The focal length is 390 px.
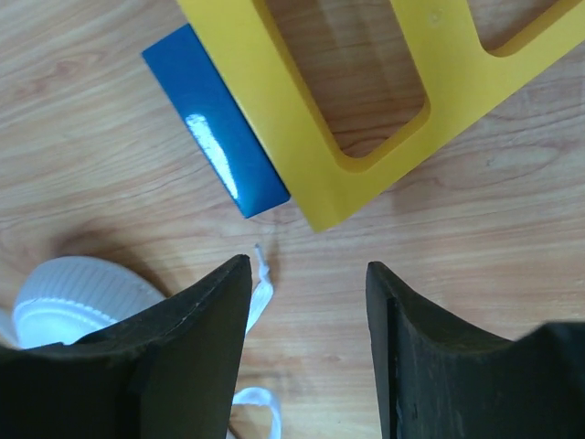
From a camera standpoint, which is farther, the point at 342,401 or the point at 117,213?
the point at 342,401

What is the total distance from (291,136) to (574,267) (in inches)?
5.11

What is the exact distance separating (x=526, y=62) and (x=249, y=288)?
0.383 feet

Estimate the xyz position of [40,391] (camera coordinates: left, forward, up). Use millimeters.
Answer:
(28, 46, -19)

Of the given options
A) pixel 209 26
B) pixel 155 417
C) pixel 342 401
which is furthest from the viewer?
pixel 342 401

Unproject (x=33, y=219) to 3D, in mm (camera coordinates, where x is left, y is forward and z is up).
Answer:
(145, 231, 0)

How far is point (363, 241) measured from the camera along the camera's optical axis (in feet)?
0.581

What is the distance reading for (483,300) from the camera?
17.5cm

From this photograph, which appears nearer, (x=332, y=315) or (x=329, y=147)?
(x=329, y=147)

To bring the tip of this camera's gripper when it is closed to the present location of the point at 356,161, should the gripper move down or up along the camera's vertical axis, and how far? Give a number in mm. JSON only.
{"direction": "up", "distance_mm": 38}

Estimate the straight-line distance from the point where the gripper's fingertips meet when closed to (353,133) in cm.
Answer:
5.4

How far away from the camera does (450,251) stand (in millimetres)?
167

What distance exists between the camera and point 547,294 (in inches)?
6.48

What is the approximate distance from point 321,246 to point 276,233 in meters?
0.022

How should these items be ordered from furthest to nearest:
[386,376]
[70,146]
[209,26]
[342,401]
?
[342,401] → [70,146] → [209,26] → [386,376]

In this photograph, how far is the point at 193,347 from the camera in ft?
0.280

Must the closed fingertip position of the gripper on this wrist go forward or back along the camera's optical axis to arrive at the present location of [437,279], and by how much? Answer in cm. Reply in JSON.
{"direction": "forward", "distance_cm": 2.7}

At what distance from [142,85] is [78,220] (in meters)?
0.094

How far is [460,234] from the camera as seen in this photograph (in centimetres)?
16.2

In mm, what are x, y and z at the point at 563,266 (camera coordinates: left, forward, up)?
(-114, 156, -20)

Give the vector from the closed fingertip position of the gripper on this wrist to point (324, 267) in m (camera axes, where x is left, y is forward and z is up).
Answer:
(-0.010, 0.041, -0.006)

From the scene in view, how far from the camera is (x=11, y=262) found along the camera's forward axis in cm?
25.7

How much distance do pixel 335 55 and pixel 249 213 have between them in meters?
0.065

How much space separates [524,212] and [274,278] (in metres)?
0.119

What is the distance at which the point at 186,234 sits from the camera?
0.204m

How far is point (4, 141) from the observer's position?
206mm

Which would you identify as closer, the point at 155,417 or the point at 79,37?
the point at 155,417
